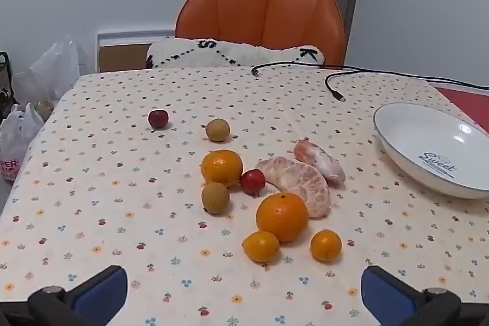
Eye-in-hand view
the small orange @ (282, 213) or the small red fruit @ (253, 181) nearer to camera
the small orange

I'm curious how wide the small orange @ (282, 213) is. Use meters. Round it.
about 0.04 m

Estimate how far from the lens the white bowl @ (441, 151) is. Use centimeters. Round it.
about 43 cm

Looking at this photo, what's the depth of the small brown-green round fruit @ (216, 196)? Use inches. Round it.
about 12 in

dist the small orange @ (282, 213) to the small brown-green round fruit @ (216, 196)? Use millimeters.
about 61 mm

